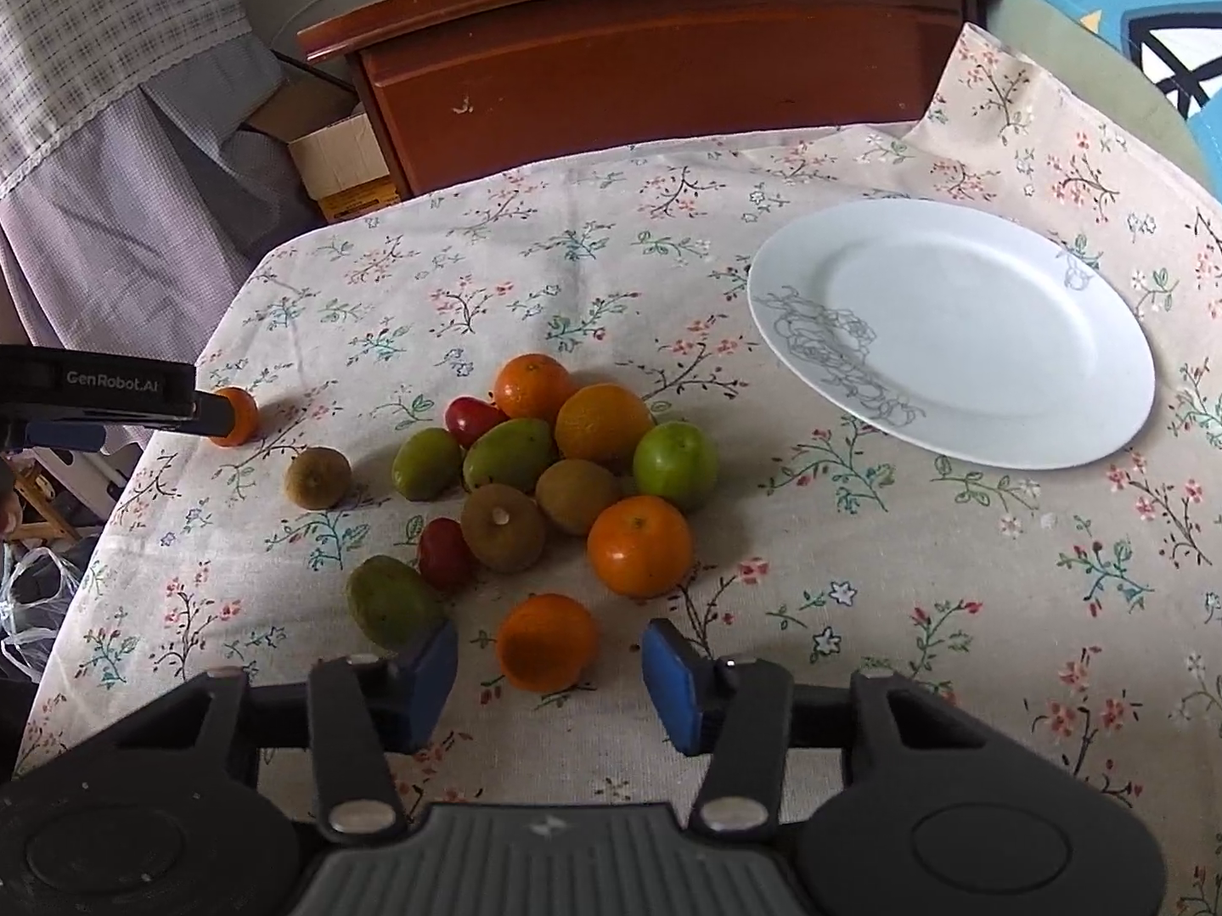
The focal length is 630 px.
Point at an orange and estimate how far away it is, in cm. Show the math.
Pixel: (638, 538)
Opposite edges: (594, 571), (687, 524)
Span in pixels = √((687 − 594)² + (571 − 524)²) = 104 px
Actual span ≈ 3.2 cm
Distance = focal length × actual span ÷ span in pixels = 630 × 3.2 ÷ 104 = 19.4 cm
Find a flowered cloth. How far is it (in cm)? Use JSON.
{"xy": [1067, 603], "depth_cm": 15.3}
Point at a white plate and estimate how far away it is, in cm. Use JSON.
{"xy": [944, 323], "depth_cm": 24.0}
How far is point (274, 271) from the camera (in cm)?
43.8
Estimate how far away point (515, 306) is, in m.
0.326
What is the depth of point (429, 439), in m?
0.249
